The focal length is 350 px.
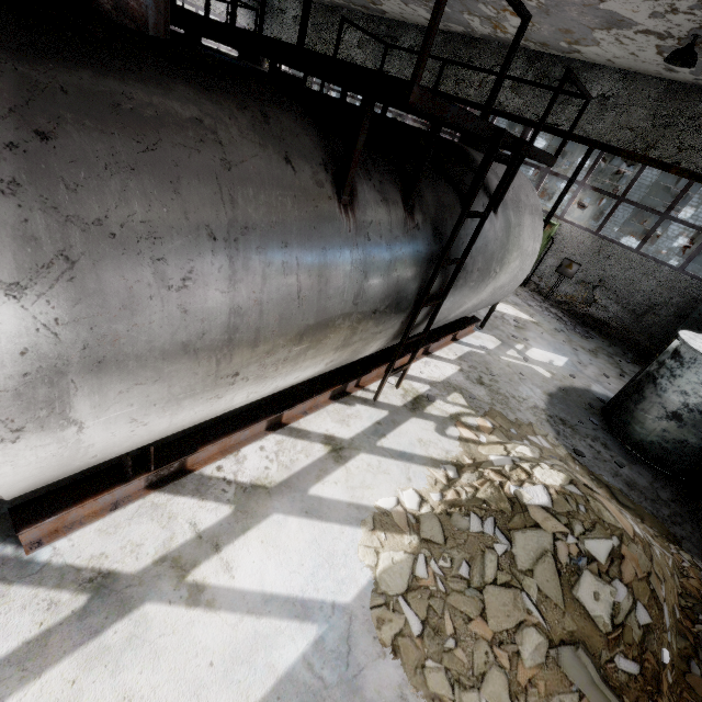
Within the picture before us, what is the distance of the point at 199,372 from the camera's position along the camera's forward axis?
2.59 metres

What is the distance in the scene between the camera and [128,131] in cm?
198

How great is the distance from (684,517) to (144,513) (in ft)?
26.6

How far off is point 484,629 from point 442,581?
0.52 m

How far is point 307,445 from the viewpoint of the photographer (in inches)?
186

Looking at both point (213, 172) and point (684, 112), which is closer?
point (213, 172)

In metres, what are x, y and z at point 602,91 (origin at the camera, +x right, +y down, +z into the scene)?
(7.94, -8.18, 11.07)

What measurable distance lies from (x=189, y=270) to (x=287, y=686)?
329 centimetres

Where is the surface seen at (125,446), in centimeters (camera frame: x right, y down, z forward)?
(-177, 75, 276)

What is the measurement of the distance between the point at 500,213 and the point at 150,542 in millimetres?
6475

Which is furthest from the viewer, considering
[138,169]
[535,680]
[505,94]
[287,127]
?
[505,94]

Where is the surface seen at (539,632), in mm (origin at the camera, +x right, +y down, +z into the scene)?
(1853, 2771, 3457)

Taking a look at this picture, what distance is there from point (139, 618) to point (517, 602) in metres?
3.53

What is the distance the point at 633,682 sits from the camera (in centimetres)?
332

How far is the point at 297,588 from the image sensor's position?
11.0 feet

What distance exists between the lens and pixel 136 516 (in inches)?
135

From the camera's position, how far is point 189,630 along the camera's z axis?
2895 millimetres

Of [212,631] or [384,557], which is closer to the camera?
[212,631]

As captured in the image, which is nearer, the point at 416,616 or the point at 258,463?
the point at 416,616

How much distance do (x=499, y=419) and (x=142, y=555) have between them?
570 cm

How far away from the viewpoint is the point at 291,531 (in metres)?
3.77

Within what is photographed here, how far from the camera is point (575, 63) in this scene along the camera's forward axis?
446 inches

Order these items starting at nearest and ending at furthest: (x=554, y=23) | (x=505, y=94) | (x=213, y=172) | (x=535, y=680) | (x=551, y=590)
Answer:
(x=213, y=172), (x=535, y=680), (x=551, y=590), (x=554, y=23), (x=505, y=94)
